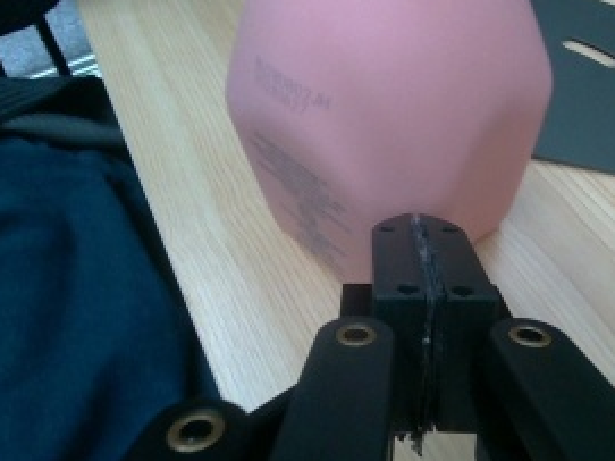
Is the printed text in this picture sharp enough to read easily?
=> No, it's too blurry.
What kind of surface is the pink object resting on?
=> A light wood-grain tabletop.
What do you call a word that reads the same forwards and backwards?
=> A word that reads the same in both directions is called a palindrome.
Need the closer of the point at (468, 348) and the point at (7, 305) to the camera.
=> The point at (468, 348).
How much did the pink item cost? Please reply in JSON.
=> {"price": null, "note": "The price can't be told from the photo."}
